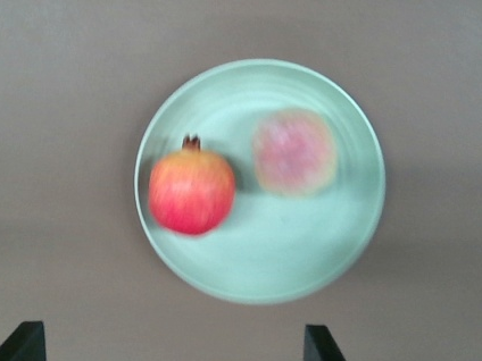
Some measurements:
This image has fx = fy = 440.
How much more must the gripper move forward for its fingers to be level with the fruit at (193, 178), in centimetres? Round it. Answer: 19 cm
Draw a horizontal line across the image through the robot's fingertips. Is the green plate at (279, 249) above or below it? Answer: above
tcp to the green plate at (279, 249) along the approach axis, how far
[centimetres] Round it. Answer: 26 cm
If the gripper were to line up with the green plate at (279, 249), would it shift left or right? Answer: right
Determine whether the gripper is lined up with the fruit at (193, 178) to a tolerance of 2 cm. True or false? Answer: false
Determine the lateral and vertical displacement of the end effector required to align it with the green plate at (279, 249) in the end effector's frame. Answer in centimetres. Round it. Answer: right 8 cm, down 4 cm
